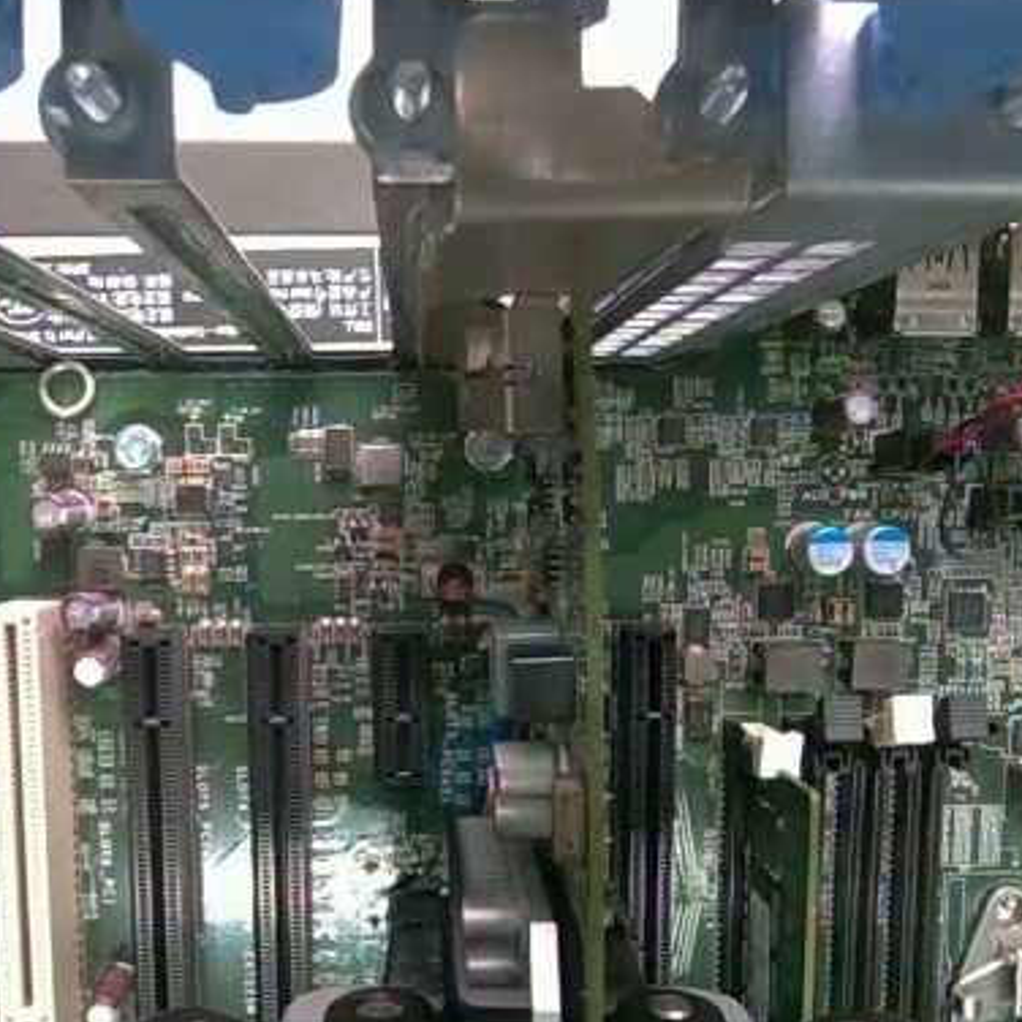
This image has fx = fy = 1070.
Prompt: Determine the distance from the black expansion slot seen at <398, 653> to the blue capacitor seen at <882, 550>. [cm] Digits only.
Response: 8.1

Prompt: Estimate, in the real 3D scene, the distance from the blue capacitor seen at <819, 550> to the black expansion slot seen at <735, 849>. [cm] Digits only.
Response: 5.3

